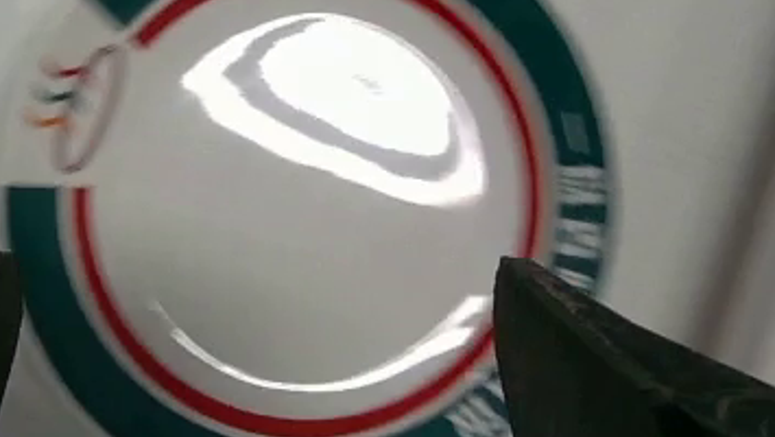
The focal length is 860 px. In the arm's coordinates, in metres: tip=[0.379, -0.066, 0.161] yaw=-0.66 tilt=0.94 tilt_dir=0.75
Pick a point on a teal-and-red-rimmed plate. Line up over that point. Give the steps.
Teal-and-red-rimmed plate: pixel (311, 193)
Where the gripper would land: (177, 242)
Gap right in the image ~ 0.046 m
Gap up in the image ~ 0.017 m
Image right, in the arm's axes = (cos(yaw), sin(yaw)) = (cos(-0.66), sin(-0.66)) = (0.790, -0.613)
Image up, in the arm's axes = (-sin(yaw), cos(yaw)) = (0.613, 0.790)
Move = gap right * image right + gap up * image up = 0.046 * (0.790, -0.613) + 0.017 * (0.613, 0.790) = (0.047, -0.015) m
New position = tip + move = (0.379, -0.066) + (0.047, -0.015) = (0.426, -0.081) m
Distance to move = sqrt(0.047**2 + (-0.015)**2) = 0.049 m
Lined up to begin with (within 0.02 m)? 0.049 >= 0.02, so no
